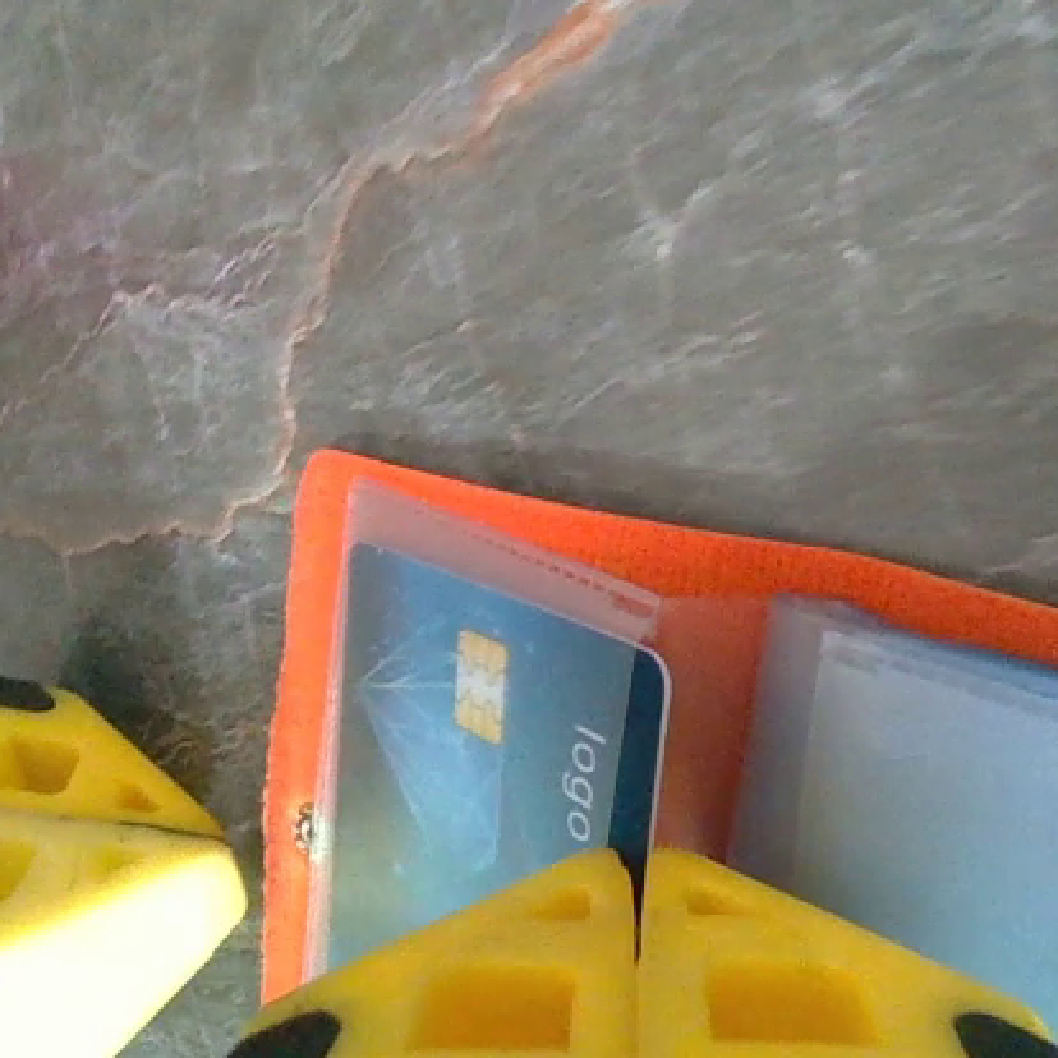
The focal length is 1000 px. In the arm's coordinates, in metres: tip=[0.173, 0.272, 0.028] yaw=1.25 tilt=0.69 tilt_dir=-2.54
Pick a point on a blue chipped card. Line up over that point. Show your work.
Blue chipped card: at (453, 767)
Going straight down, the gripper lands at: (722, 854)
Offset right in the image ≈ -0.029 m
Offset up in the image ≈ 0.007 m
Image right, in the arm's axes = (cos(yaw), sin(yaw)) = (cos(1.25), sin(1.25)) = (0.315, 0.949)
Image up, in the arm's axes = (-sin(yaw), cos(yaw)) = (-0.949, 0.315)
Move = offset right * image right + offset up * image up = -0.029 * (0.315, 0.949) + 0.007 * (-0.949, 0.315) = (-0.016, -0.025) m
New position = tip + move = (0.173, 0.272) + (-0.016, -0.025) = (0.157, 0.247) m
Length of the move = sqrt((-0.016)^2 + (-0.025)^2) = 0.030 m
Lined up before moving (within 0.02 m)? 0.030 >= 0.02, so no
